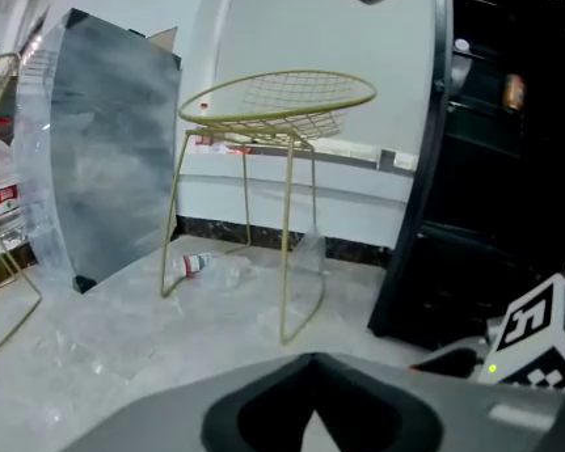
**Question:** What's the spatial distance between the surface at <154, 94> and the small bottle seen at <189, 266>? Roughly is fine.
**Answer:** 26 inches.

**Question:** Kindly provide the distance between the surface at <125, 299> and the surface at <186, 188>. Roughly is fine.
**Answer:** 22 inches.

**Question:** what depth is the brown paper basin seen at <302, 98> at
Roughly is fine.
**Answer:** No brown paper basin in view.

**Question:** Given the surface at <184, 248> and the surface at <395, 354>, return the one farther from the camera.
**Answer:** The surface at <184, 248>.

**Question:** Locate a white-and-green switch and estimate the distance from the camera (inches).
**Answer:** Not in frame.

